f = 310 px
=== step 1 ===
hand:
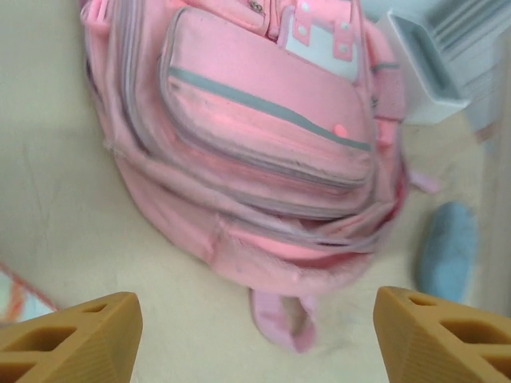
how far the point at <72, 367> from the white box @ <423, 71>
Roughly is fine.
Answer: 55 cm
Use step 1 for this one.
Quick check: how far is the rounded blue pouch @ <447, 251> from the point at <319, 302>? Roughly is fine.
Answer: 18 cm
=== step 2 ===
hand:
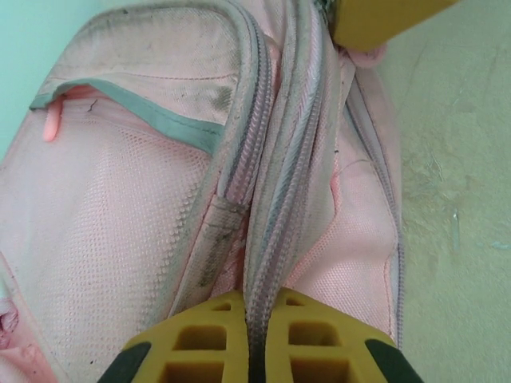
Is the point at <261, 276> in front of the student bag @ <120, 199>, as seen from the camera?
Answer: yes
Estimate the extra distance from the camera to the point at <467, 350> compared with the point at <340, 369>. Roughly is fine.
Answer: 9 cm
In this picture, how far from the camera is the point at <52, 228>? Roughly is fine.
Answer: 15 cm
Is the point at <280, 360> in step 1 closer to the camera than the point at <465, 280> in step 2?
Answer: no
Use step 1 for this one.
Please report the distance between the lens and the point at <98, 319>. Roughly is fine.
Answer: 7 cm
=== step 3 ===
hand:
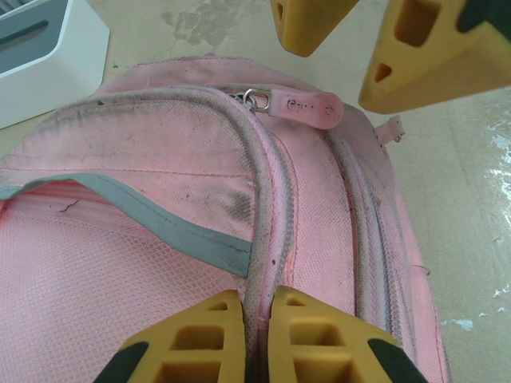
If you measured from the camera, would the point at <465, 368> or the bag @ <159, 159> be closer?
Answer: the bag @ <159, 159>
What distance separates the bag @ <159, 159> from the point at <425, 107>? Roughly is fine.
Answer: 20 cm
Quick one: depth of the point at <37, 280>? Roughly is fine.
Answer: 14 cm
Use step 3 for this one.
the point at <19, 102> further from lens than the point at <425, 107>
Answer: yes
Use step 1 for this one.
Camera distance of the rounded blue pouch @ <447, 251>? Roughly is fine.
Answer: 36 cm
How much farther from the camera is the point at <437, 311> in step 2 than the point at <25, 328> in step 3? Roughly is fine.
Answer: 3 cm
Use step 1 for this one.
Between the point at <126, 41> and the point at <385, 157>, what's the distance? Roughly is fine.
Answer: 30 cm
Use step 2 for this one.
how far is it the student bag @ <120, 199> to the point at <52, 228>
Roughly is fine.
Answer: 5 cm
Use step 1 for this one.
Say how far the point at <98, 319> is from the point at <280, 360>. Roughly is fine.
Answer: 22 cm
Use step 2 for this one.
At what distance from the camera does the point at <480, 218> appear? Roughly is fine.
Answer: 17 cm
